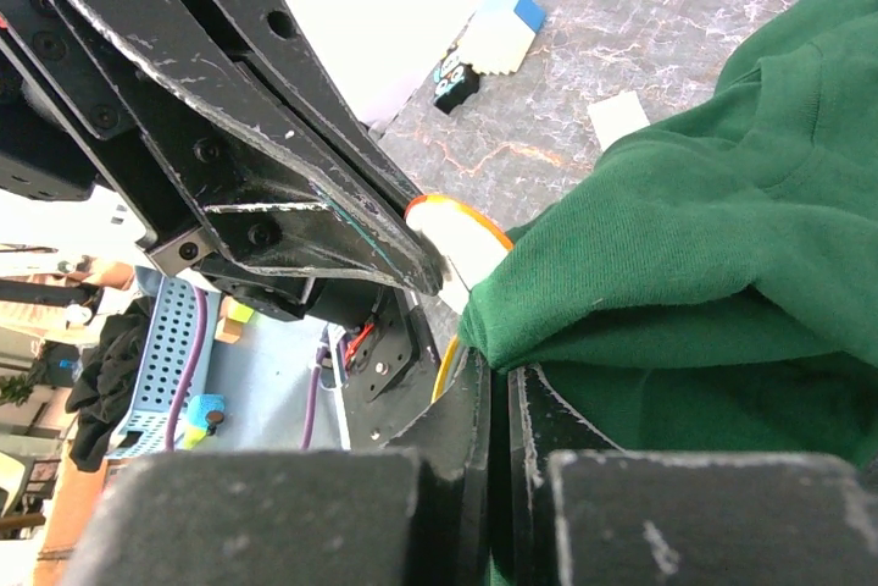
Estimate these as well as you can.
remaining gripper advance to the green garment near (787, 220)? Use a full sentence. The remaining forward travel before the fingers are even with the green garment near (787, 220) is 0.034 meters.
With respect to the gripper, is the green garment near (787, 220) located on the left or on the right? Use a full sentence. From the hand's current position, the green garment near (787, 220) is to the right.
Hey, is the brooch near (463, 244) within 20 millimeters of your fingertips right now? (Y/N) N
